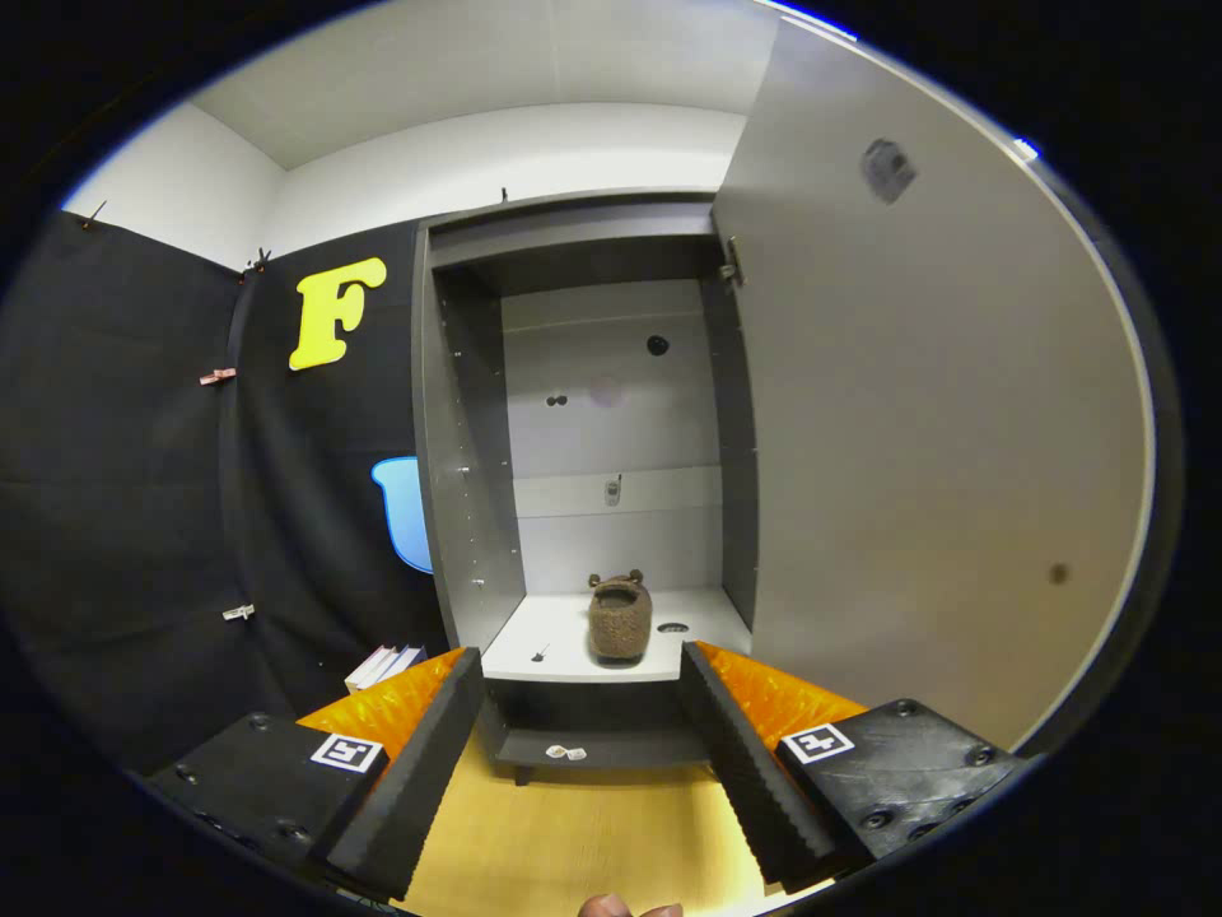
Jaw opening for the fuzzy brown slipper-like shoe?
70 millimeters
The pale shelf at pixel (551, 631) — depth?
520 millimeters
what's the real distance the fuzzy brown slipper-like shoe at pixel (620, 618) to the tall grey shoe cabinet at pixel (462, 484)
250 millimeters
